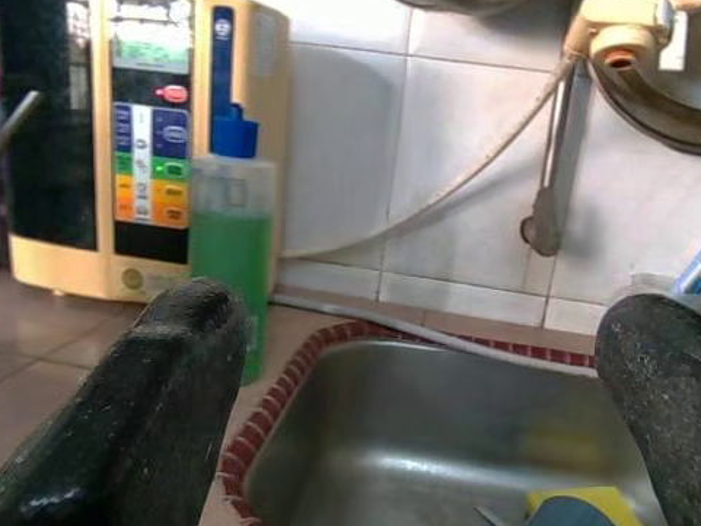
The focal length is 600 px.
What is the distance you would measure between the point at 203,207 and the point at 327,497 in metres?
0.309

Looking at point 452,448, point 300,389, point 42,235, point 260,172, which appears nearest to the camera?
point 260,172

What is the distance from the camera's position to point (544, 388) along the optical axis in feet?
1.907

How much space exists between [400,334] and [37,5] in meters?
0.435

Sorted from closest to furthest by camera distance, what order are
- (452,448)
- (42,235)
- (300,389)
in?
1. (300,389)
2. (42,235)
3. (452,448)

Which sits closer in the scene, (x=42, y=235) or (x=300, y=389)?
(x=300, y=389)

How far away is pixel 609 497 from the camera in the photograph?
1.859ft

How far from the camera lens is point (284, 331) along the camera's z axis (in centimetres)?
57.3

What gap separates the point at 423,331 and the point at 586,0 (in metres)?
0.337

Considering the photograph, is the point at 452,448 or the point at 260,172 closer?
the point at 260,172

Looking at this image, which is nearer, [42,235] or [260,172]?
[260,172]

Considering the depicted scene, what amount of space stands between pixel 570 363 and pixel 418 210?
0.735ft

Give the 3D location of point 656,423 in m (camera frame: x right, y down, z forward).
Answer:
(0.045, 0.023, 0.083)

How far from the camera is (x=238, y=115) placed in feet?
1.384

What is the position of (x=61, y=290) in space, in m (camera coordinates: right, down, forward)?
(-0.266, 0.026, 0.557)

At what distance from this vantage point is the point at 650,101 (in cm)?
53.8

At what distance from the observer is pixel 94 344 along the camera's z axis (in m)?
0.500

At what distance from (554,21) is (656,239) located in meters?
0.254

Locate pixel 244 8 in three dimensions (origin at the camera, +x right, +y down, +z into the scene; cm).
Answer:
(-8.2, -19.7, 46.0)

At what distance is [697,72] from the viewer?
0.508 m

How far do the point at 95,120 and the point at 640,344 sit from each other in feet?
1.661

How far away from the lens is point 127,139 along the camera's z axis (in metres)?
0.502

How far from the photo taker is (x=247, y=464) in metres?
0.376
